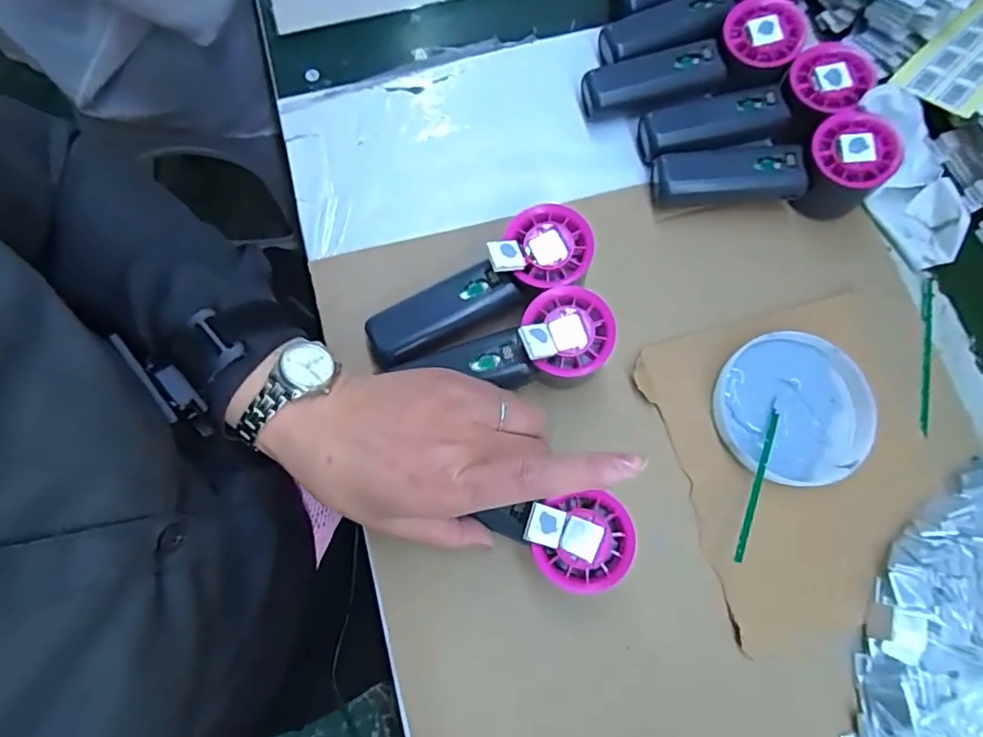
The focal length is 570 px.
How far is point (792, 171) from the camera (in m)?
0.376
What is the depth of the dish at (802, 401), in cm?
37.7
